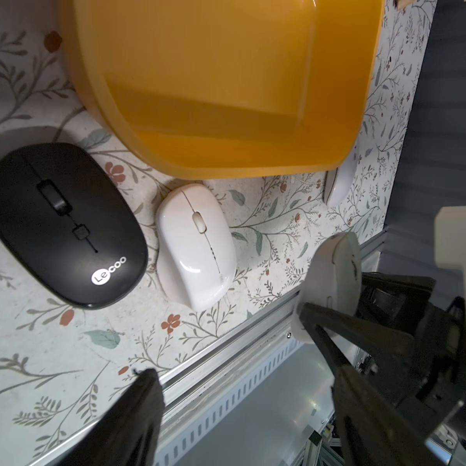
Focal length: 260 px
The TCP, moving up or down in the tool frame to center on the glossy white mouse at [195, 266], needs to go 0.021m down.
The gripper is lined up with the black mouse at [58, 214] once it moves 0.092m to the left and 0.037m up.
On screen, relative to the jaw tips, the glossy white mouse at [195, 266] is higher.
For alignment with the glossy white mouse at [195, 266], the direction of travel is left.
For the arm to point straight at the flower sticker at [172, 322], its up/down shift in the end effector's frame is 0.086m down.
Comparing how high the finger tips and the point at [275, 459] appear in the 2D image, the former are higher.
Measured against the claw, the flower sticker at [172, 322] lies left.
